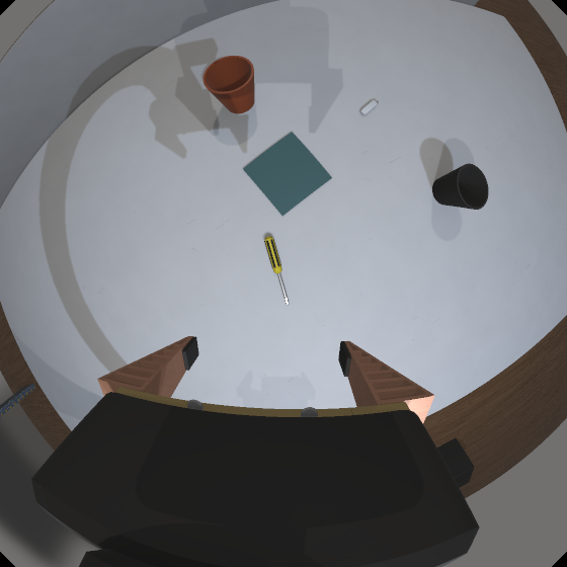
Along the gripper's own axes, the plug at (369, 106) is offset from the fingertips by 5.6 in right, 10.6 in up and 10.0 in forward.
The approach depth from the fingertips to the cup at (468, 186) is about 8.5 in.
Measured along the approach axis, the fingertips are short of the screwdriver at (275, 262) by 9.7 in.
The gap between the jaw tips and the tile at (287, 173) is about 11.6 in.
